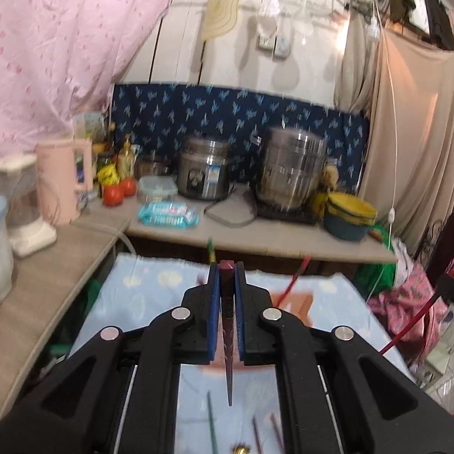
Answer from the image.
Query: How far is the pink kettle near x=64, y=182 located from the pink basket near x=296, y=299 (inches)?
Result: Around 26.0 in.
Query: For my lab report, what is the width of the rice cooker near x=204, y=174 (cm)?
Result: Roughly 20.9 cm.
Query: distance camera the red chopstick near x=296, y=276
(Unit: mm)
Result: I'd say 360 mm.
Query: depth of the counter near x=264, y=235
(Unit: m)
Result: Approximately 0.821 m.
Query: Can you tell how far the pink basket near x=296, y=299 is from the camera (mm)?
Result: Maybe 375 mm.
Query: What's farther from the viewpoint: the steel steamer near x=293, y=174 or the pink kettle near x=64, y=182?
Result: Looks like the steel steamer.
